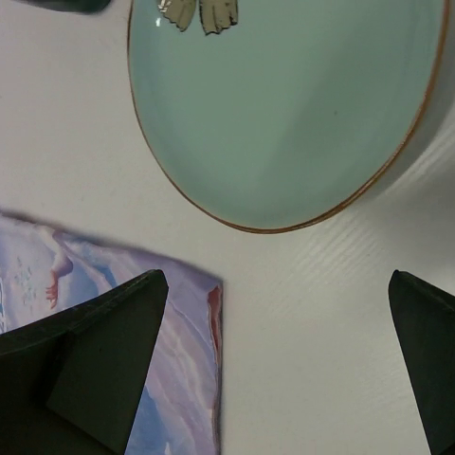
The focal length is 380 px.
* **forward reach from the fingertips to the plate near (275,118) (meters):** 0.102
